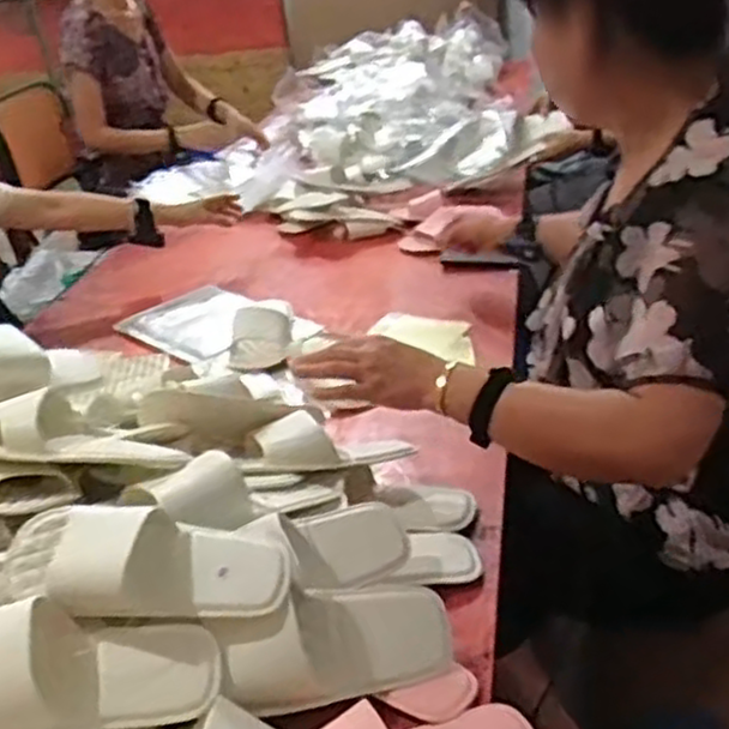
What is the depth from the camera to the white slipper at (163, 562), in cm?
74.1
